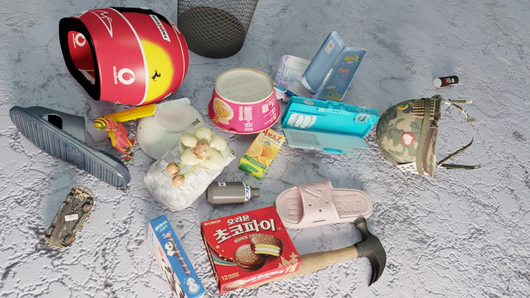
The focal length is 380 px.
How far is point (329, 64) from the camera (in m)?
0.961
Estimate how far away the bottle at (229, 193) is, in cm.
78.8
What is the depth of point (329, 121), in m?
0.874
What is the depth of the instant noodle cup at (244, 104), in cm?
89.6
